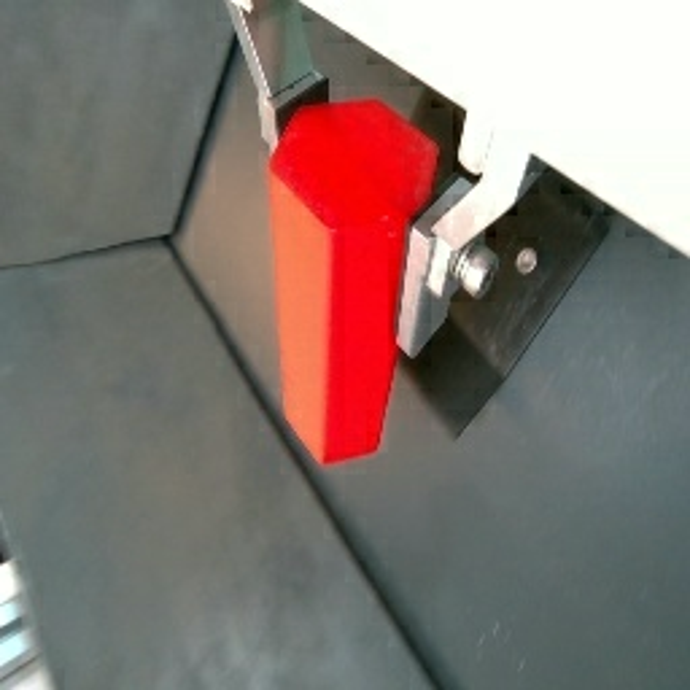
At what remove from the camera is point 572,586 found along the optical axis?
0.759 feet

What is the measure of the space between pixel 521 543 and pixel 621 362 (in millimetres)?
95

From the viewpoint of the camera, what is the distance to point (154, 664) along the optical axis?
0.289 m

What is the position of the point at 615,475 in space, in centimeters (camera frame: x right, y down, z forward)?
(14.4, 5.1, 21.5)

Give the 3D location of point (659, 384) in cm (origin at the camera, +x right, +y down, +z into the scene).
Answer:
(15.6, 1.4, 20.2)

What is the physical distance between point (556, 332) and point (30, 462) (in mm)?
400

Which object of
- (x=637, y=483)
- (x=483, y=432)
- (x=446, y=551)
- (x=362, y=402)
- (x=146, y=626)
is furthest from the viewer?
(x=146, y=626)

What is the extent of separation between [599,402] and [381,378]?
13.6cm

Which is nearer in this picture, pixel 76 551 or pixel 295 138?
pixel 295 138

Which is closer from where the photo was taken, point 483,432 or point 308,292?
point 308,292

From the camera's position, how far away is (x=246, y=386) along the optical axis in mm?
358

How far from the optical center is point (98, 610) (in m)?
0.304

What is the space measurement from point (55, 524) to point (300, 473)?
0.195 m

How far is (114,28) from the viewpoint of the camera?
0.335 meters

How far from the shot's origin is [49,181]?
386mm

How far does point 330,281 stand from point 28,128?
0.387 metres

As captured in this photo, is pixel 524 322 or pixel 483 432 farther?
pixel 483 432

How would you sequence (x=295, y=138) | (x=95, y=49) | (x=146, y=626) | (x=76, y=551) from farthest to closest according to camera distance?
(x=95, y=49) → (x=76, y=551) → (x=146, y=626) → (x=295, y=138)

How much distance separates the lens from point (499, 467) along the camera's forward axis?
0.250m

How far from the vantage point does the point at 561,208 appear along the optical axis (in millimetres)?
214

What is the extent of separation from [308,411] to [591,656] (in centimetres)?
19.4

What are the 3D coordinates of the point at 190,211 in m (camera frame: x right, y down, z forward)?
(-0.139, -0.095, 0.397)

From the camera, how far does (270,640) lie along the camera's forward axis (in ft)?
0.950
